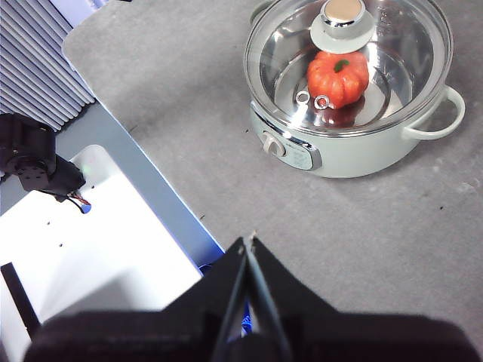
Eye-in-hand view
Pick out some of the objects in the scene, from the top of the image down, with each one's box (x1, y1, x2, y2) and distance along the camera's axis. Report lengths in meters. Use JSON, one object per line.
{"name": "glass lid", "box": [245, 0, 452, 137], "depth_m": 0.525}
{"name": "red pumpkin", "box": [307, 51, 369, 109], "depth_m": 0.436}

